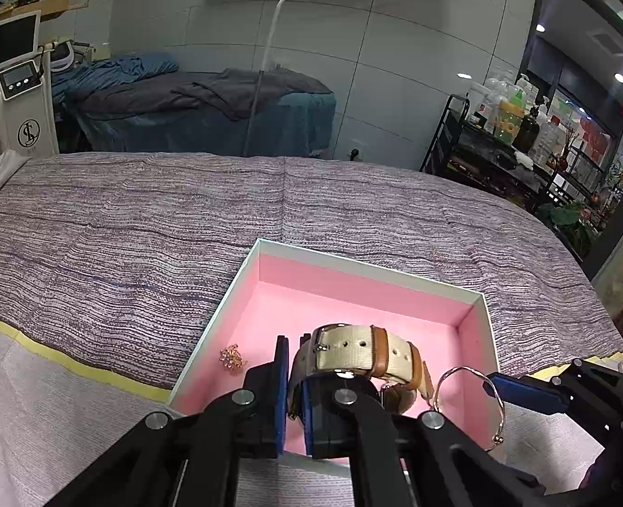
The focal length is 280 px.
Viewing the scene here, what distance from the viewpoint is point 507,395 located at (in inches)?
4.78

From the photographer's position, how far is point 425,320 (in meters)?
0.242

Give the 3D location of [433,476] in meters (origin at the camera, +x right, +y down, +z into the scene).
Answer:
(0.031, 0.053, 0.048)

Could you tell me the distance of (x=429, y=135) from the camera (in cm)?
120.7

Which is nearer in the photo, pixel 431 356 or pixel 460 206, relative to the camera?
pixel 431 356

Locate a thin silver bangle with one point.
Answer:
(470, 397)

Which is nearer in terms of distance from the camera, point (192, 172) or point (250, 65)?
point (192, 172)

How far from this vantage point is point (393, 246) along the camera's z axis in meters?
0.323

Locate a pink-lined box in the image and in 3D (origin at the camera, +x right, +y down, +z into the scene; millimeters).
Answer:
[475,301], at (144, 39, 214)

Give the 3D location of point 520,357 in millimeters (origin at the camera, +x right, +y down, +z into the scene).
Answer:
(212, 99, 209)

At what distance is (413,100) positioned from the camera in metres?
1.141

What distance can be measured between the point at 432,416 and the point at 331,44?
5.015ft

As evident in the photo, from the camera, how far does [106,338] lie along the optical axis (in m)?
0.178

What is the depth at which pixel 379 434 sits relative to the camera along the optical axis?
0.197 ft

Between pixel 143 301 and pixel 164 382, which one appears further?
pixel 143 301

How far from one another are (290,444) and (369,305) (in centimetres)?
13.8

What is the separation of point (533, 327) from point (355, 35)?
140.3cm

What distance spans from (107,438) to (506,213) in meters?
0.632

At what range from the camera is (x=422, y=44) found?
95.8 cm

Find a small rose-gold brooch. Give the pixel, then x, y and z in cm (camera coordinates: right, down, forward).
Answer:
[232, 358], at (-5.7, 7.6, 18.7)

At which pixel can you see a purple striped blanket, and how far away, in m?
[159, 237], 0.273 m
